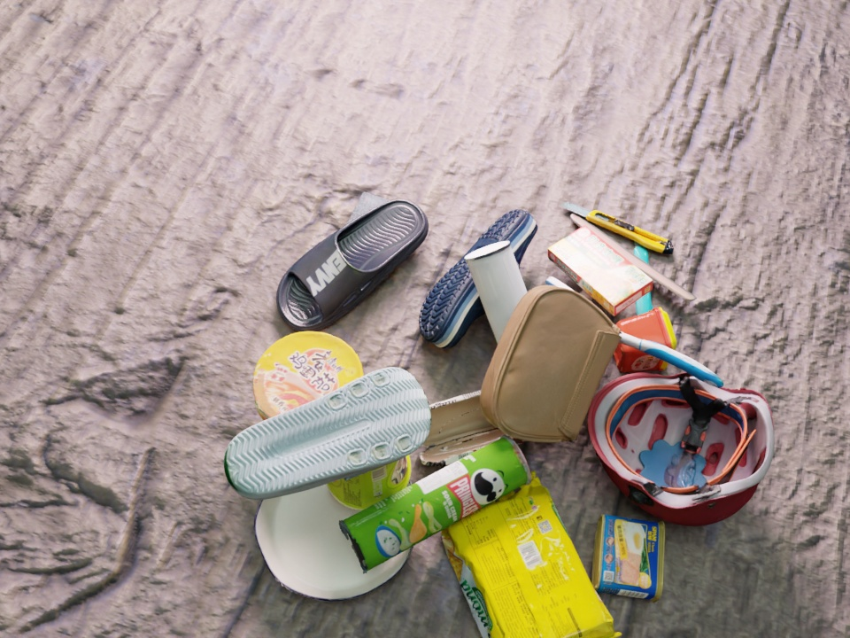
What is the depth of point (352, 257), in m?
1.148
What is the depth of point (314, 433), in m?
0.862
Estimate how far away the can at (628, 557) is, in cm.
106.4
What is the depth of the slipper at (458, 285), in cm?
121.0
